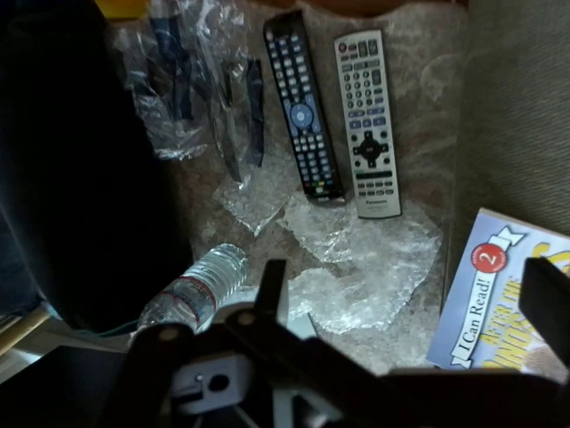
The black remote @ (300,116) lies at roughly 0.474m from the camera.
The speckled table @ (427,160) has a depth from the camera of 0.461m.
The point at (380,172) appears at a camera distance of 0.462m.
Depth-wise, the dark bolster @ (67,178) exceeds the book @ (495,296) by 0.183m.
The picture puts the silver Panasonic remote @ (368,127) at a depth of 0.453m.
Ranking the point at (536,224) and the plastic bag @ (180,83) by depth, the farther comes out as the plastic bag @ (180,83).
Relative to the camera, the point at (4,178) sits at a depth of 0.507m.
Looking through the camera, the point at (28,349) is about 1.063m away.
